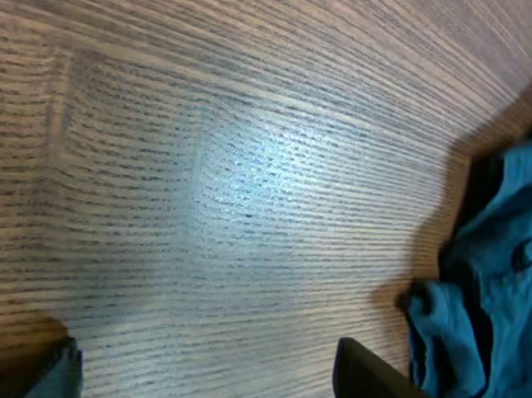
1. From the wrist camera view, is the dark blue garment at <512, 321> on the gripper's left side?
no
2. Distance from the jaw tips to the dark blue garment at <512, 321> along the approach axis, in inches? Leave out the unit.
3.5
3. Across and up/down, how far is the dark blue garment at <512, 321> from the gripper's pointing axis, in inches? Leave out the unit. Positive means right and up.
[5.9, -2.6]
